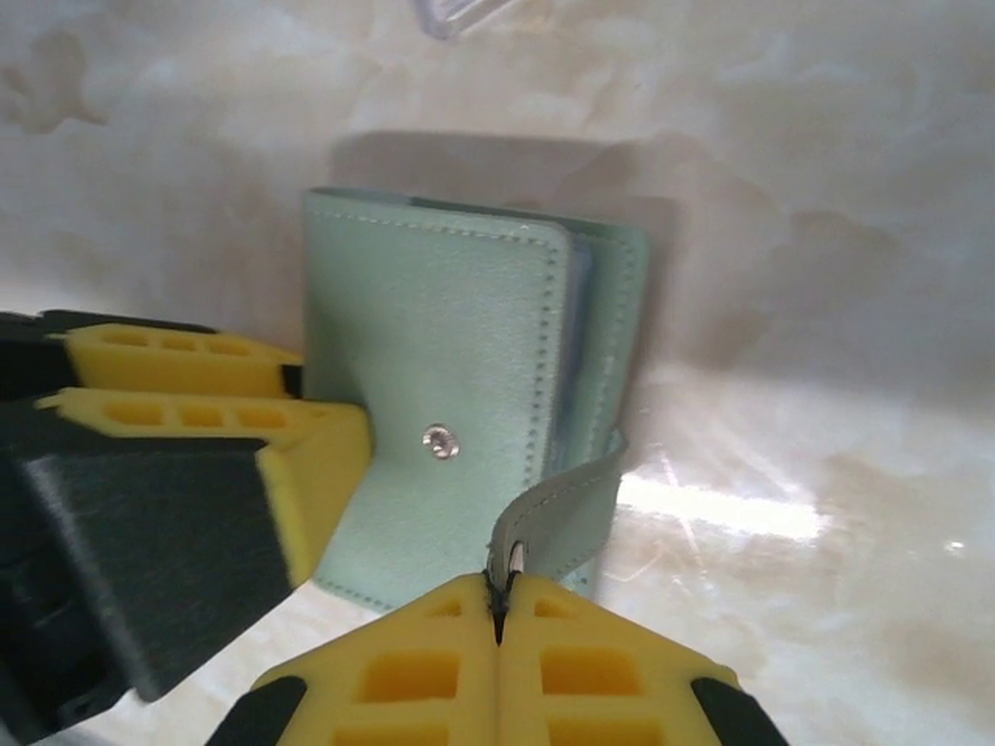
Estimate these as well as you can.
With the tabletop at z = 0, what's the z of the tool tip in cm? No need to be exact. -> 6 cm.
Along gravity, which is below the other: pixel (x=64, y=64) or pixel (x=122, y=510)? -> Pixel (x=64, y=64).
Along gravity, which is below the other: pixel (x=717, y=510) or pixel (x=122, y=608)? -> Pixel (x=717, y=510).
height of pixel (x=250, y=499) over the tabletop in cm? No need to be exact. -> 6 cm.
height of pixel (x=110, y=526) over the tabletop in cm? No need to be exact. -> 8 cm.
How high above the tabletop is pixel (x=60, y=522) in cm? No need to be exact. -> 8 cm.
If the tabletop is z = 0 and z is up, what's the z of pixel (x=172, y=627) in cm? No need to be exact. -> 7 cm.
